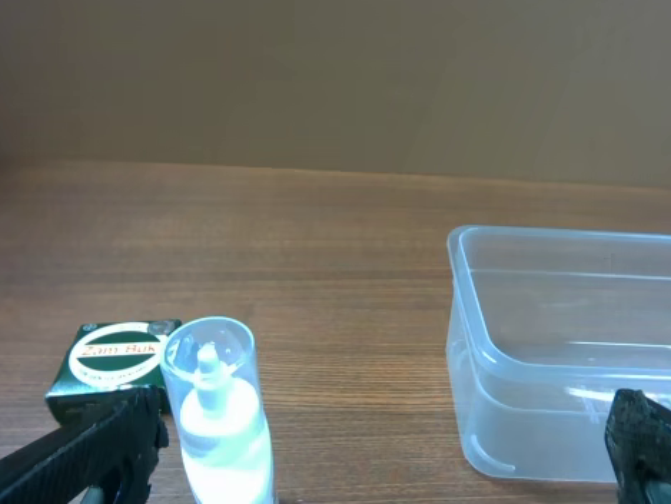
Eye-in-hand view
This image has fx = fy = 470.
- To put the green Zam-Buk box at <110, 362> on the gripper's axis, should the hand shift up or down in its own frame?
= Down
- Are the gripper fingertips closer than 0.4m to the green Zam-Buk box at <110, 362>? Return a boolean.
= True
